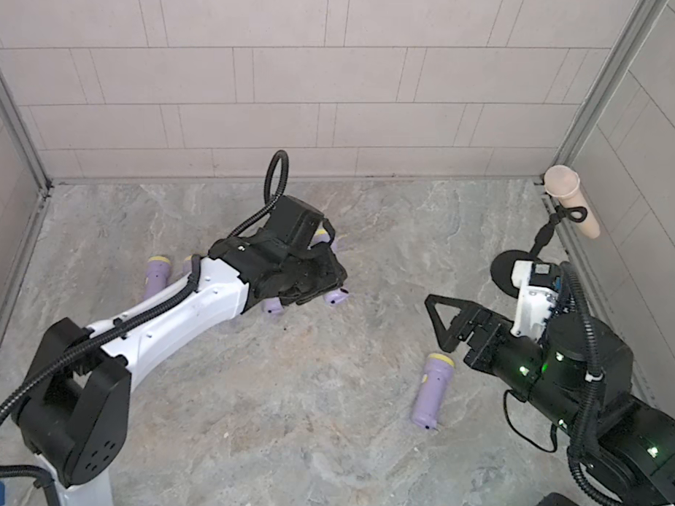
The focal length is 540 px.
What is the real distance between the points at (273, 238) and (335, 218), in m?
0.505
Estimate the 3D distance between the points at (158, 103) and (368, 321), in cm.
60.2
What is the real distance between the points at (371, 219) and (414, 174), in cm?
19.0
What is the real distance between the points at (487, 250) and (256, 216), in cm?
61.5
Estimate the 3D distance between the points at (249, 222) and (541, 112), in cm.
75.7
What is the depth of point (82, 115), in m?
1.121
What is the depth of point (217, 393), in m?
0.898
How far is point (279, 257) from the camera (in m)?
0.660
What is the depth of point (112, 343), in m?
0.479
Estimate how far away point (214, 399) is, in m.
0.890
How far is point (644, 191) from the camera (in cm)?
97.2
